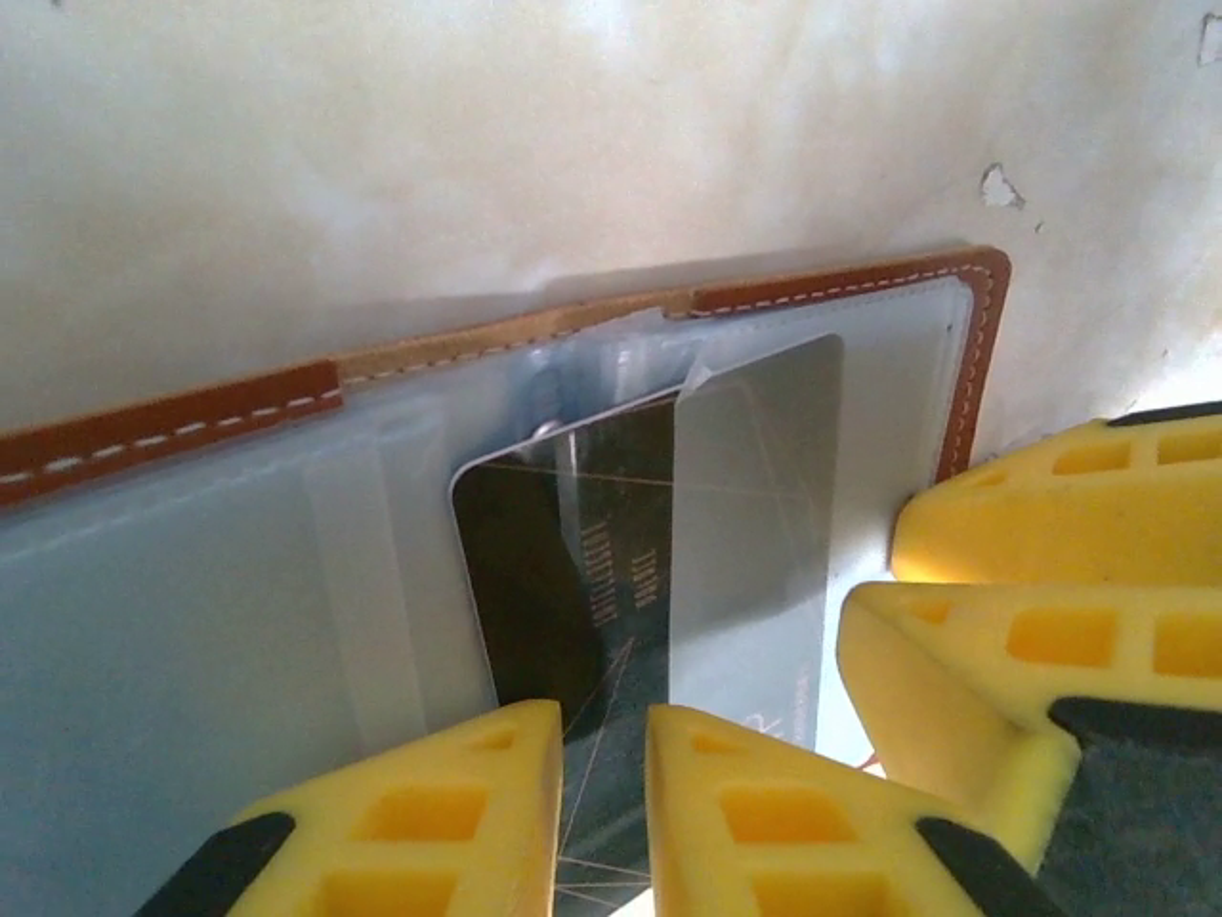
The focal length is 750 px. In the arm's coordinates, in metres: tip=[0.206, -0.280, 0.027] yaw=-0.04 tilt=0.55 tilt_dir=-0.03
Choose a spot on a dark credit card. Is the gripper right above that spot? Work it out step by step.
Dark credit card: at (556, 575)
Spot straight below the gripper: (574, 701)
Offset right in the image: about -0.001 m
Offset up in the image: about 0.019 m
Image right, in the arm's axes = (cos(yaw), sin(yaw)) = (cos(-0.04), sin(-0.04)) = (0.999, -0.040)
Image up, in the arm's axes = (-sin(yaw), cos(yaw)) = (0.040, 0.999)
Move = offset right * image right + offset up * image up = -0.001 * (0.999, -0.040) + 0.019 * (0.040, 0.999) = (0.000, 0.019) m
New position = tip + move = (0.206, -0.280) + (0.000, 0.019) = (0.206, -0.261) m
Length of the move = sqrt(0.000^2 + 0.019^2) = 0.019 m
Lined up (within 0.02 m)? 0.019 < 0.02, so yes
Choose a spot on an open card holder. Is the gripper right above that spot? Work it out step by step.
Open card holder: at (212, 595)
Spot straight below the gripper: (574, 701)
Offset right in the image: about -0.037 m
Offset up in the image: about 0.029 m
Image right, in the arm's axes = (cos(yaw), sin(yaw)) = (cos(-0.04), sin(-0.04)) = (0.999, -0.040)
Image up, in the arm's axes = (-sin(yaw), cos(yaw)) = (0.040, 0.999)
Move = offset right * image right + offset up * image up = -0.037 * (0.999, -0.040) + 0.029 * (0.040, 0.999) = (-0.036, 0.030) m
New position = tip + move = (0.206, -0.280) + (-0.036, 0.030) = (0.170, -0.250) m
Length of the move = sqrt((-0.036)^2 + 0.030^2) = 0.047 m
Lined up (within 0.02 m)? 0.047 >= 0.02, so no
